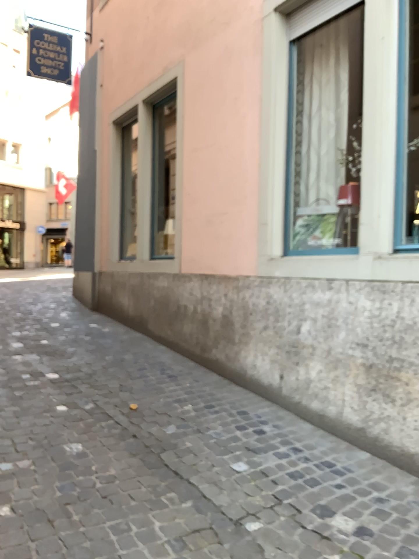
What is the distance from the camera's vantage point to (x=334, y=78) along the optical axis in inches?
153

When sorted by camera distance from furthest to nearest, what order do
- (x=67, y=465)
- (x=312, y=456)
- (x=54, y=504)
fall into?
(x=312, y=456), (x=67, y=465), (x=54, y=504)

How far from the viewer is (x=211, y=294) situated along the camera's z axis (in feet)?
14.9

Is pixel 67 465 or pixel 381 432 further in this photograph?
pixel 381 432

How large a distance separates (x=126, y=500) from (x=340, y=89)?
3.42 metres

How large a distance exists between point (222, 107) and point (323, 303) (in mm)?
2273

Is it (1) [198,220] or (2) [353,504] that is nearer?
(2) [353,504]

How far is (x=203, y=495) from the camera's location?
2375 mm

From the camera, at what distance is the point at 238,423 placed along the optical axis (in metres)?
3.25

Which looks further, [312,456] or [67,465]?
[312,456]

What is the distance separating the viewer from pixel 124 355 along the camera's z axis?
4.76 meters

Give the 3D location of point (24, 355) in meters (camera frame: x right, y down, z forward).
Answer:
(-1.77, 0.74, 4.47)

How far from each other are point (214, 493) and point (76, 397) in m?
1.56

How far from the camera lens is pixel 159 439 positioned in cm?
297

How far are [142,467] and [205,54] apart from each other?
3975 mm

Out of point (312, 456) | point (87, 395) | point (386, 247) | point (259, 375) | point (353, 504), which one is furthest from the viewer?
point (259, 375)

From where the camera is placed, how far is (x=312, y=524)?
2.19m

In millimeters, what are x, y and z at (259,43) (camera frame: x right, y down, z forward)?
(415, -1970, 3957)

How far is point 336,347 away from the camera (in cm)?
320

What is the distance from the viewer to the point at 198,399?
3.69 meters

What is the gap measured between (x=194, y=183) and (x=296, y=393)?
96.4 inches

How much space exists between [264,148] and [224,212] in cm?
71

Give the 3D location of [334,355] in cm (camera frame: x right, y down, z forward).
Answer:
(84, 53, 321)
